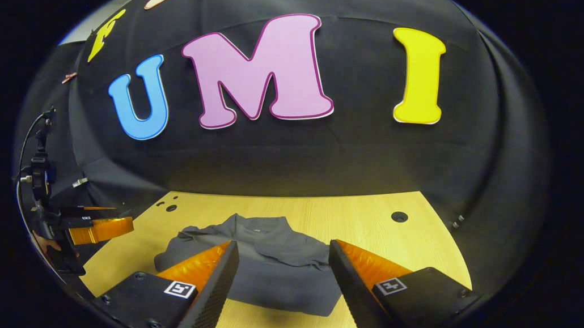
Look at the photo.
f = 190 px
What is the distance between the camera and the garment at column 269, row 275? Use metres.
About 0.339 m.

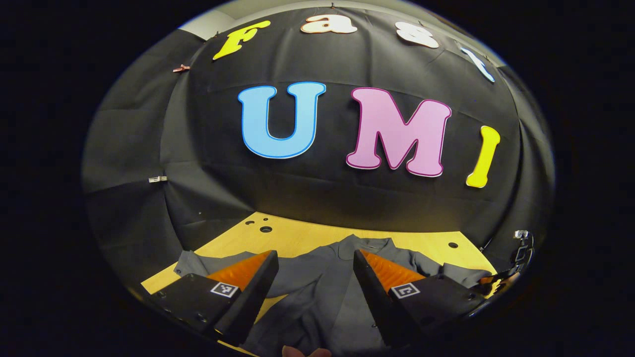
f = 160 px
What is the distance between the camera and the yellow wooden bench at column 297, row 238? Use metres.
About 0.586 m.

